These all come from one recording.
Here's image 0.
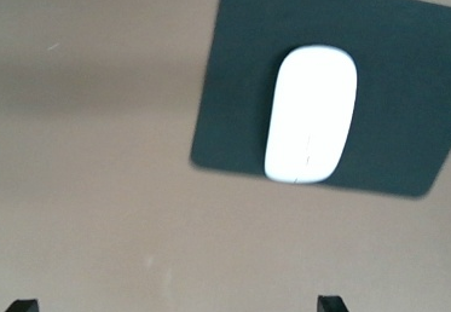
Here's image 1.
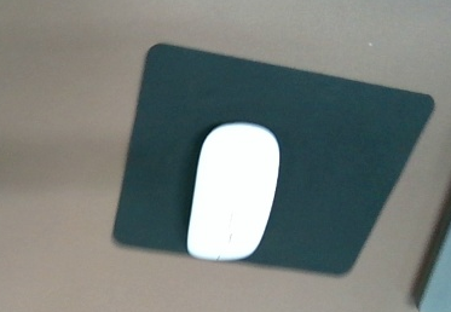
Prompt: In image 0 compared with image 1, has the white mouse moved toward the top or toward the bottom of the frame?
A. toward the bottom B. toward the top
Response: B.

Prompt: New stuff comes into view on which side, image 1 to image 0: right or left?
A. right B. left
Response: B.

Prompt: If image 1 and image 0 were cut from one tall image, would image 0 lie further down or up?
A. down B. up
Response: A.

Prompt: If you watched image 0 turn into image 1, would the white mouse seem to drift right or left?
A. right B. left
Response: B.

